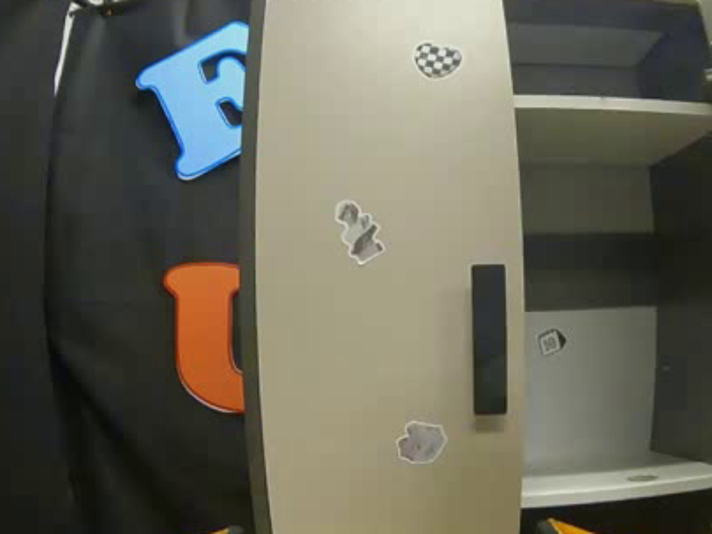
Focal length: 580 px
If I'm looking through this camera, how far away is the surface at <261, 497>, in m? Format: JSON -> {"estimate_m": 0.536}
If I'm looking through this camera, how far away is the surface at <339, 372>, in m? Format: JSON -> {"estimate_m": 0.532}
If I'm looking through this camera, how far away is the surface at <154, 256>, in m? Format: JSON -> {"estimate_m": 1.020}
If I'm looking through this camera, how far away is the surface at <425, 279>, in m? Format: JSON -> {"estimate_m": 0.530}
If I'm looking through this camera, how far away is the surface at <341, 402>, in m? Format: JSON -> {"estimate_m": 0.531}
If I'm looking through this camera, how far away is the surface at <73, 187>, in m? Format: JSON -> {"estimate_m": 1.028}
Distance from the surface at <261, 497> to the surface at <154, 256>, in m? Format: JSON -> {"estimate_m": 0.633}
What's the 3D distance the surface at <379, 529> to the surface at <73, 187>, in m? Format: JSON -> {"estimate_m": 0.919}
